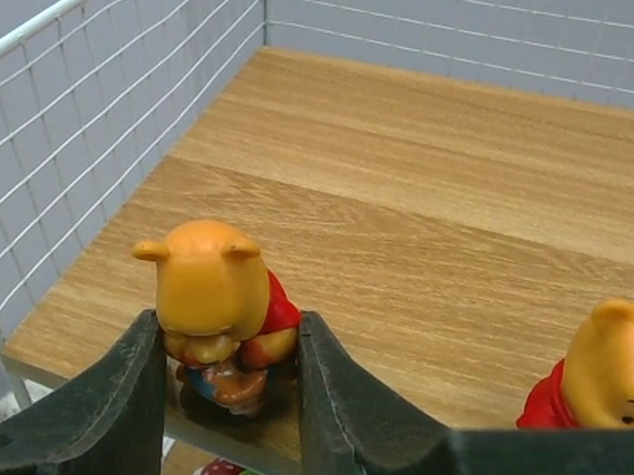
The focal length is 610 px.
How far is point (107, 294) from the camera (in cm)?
17.0
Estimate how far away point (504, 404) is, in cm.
14.5
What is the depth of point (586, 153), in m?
0.220
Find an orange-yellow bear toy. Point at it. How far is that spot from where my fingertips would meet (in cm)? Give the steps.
Where the fingertips would meet: at (234, 325), depth ~ 14.9 cm
Orange-yellow bear toy: at (229, 319), depth ~ 11.8 cm
Forward = object depth - fingertip depth = 11.8 - 14.9 = -3.1 cm
Right of the fingertips ~ 0.0 cm
Down from the fingertips ~ -0.5 cm
Total distance = sqrt(forward**2 + right**2 + down**2) = sqrt((-3.1)**2 + 0.0**2 + (-0.5)**2) = 3.1 cm
